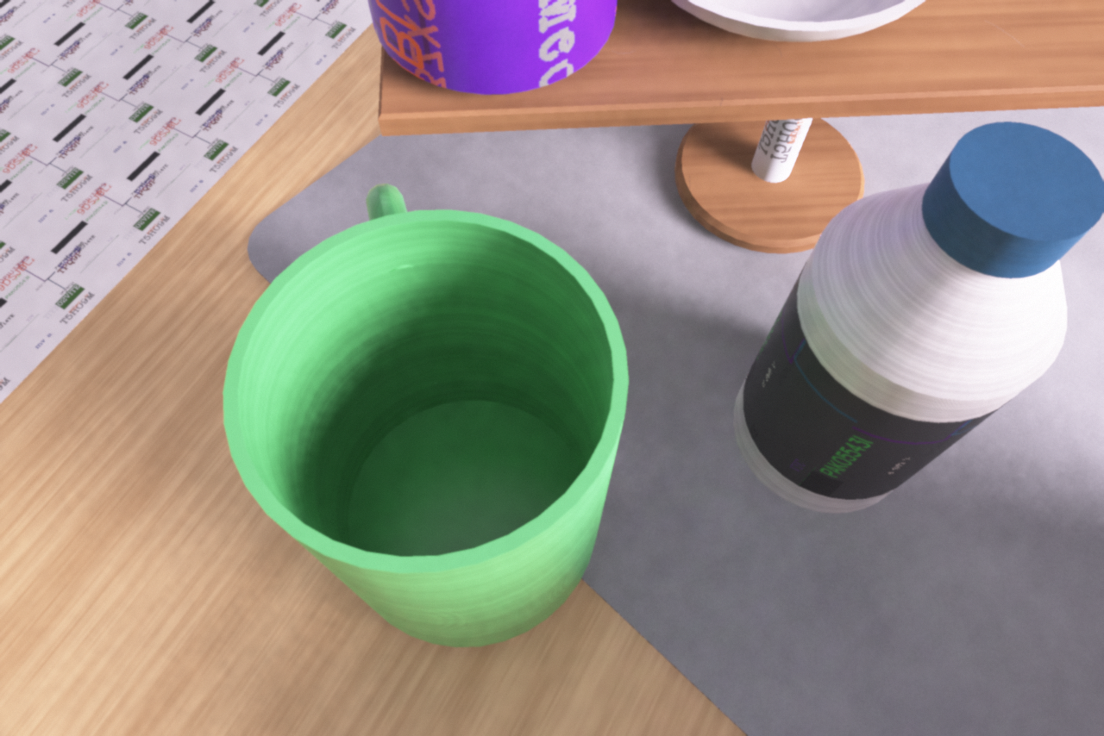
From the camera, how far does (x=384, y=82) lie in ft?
0.684

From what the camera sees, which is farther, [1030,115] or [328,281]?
[1030,115]

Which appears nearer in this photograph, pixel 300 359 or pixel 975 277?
pixel 975 277

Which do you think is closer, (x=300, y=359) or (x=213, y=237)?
(x=300, y=359)

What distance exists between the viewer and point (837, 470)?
0.224m

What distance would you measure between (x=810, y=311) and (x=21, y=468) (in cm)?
25.5

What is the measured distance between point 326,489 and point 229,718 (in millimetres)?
74

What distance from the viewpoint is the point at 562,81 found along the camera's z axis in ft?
0.686

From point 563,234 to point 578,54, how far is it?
0.363ft

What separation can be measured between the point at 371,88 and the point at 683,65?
0.582 ft

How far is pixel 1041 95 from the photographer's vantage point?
211 millimetres

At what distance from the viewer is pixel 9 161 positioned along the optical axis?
121.2cm

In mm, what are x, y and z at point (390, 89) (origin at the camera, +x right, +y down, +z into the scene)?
(-43, -74, 207)

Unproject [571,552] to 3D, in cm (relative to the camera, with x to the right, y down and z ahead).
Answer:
(0.5, 4.4, 18.6)

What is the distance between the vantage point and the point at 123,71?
4.264ft

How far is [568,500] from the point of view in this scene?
15.0cm

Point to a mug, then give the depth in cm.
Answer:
(434, 416), 26.6 cm

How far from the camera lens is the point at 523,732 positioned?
22.8 cm
